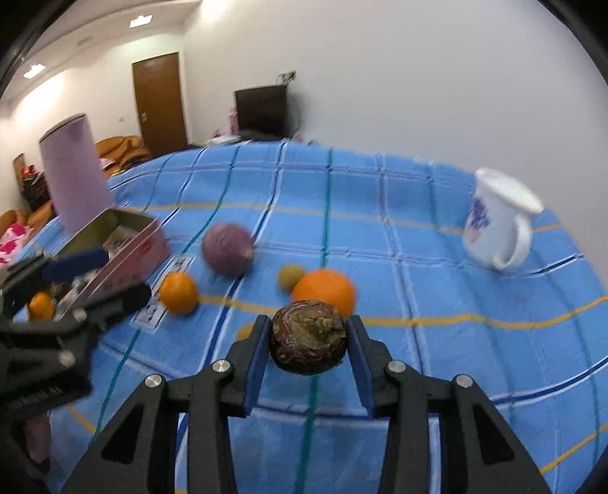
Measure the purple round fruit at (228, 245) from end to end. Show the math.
Actual span ≈ 4.7 cm
Edges: (228, 223), (228, 276)
Apparent span = 276 − 223 = 53 px
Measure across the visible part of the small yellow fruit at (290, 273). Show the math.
Actual span ≈ 2.4 cm
Edges: (280, 287), (298, 265)
Apparent span = √((298 − 280)² + (287 − 265)²) = 28 px
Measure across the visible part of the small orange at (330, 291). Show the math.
Actual span ≈ 4.3 cm
Edges: (299, 281), (355, 299)
Apparent span = √((355 − 299)² + (299 − 281)²) = 59 px
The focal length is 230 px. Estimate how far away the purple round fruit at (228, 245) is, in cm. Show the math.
Depth = focal length × actual span ÷ apparent span = 230 × 4.7 ÷ 53 = 20.4 cm
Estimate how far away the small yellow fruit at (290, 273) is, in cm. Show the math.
Depth = focal length × actual span ÷ apparent span = 230 × 2.4 ÷ 28 = 19.7 cm
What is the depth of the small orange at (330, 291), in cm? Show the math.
Depth = focal length × actual span ÷ apparent span = 230 × 4.3 ÷ 59 = 16.8 cm
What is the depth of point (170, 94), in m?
2.805
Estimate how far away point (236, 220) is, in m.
0.288
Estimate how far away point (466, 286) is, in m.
0.194
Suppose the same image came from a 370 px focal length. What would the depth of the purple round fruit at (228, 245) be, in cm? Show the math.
Depth = focal length × actual span ÷ apparent span = 370 × 4.7 ÷ 53 = 32.8 cm
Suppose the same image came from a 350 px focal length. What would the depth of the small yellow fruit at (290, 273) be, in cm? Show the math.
Depth = focal length × actual span ÷ apparent span = 350 × 2.4 ÷ 28 = 30.0 cm
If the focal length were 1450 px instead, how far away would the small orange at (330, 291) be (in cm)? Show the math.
Depth = focal length × actual span ÷ apparent span = 1450 × 4.3 ÷ 59 = 105.7 cm
